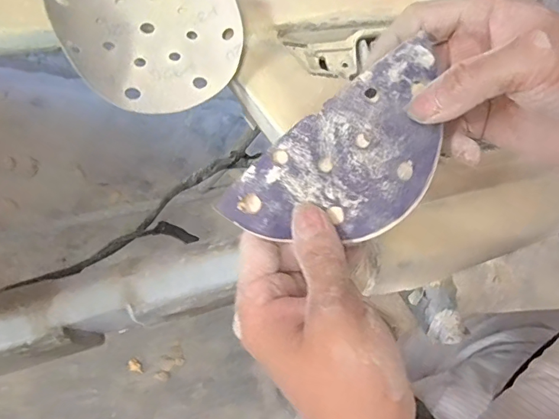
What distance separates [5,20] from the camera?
1.049ft

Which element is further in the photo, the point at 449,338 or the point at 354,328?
the point at 449,338

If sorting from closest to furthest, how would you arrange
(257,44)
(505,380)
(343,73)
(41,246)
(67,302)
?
(67,302) < (257,44) < (343,73) < (505,380) < (41,246)

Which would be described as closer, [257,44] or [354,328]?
[354,328]

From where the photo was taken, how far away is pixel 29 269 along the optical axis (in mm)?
1403

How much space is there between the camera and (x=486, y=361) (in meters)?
0.476

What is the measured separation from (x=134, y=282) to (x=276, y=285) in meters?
0.111

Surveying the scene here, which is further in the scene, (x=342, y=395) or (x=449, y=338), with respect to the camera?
(x=449, y=338)

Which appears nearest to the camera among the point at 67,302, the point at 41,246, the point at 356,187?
the point at 356,187

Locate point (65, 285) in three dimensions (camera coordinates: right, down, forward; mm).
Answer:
(-134, 48, 295)

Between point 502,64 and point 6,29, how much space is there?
1.047 feet

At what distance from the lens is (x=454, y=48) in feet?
0.816

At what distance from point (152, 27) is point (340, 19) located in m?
0.154

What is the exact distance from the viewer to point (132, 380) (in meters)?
1.292

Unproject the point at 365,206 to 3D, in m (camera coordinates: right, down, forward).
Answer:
(0.045, -0.002, 0.233)

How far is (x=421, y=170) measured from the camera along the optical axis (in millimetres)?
239

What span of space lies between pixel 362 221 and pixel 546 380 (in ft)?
0.719

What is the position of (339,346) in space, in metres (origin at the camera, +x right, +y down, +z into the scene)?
(0.026, 0.059, 0.196)

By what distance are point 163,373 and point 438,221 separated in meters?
1.148

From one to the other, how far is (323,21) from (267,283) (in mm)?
245

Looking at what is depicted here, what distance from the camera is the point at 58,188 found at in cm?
142.6

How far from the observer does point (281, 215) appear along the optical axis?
0.238 meters

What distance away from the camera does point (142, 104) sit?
0.304m
